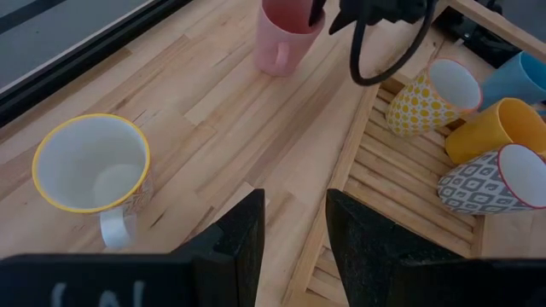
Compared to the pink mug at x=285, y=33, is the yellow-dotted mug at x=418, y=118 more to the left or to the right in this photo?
right
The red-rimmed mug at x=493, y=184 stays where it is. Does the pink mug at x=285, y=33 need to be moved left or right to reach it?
right
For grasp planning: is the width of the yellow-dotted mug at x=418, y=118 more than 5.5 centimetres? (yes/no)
Yes
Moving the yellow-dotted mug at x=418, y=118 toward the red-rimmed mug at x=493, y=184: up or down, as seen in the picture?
down
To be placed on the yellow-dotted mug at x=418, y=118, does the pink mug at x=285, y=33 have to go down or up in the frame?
down
